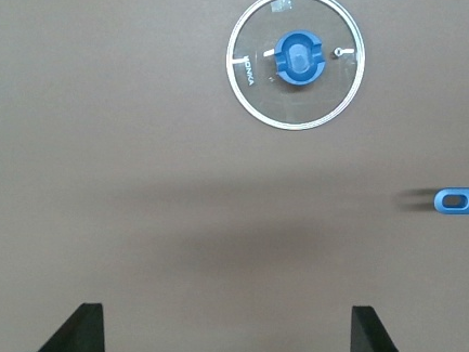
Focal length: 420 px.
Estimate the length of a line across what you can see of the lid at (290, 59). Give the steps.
Physical size ≈ 17.2 cm
Edge pixels: (226, 59), (364, 59)
Apparent size = 364 - 226 = 138 px
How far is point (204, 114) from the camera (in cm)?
53.5
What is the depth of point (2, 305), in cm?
57.4
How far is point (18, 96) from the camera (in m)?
0.529
